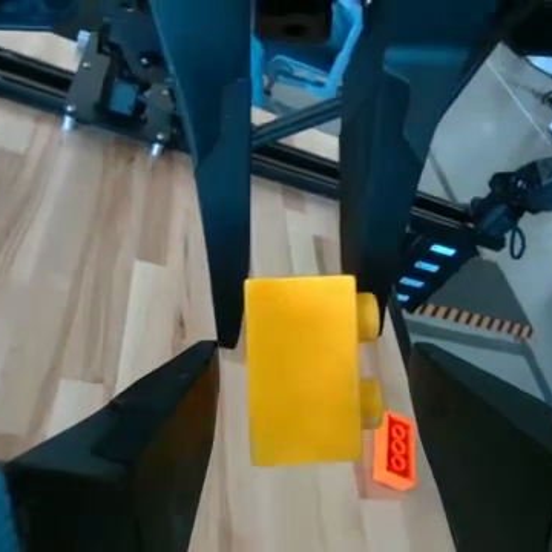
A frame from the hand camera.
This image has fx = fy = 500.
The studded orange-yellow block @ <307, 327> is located 2 cm from the end effector's fingertips.
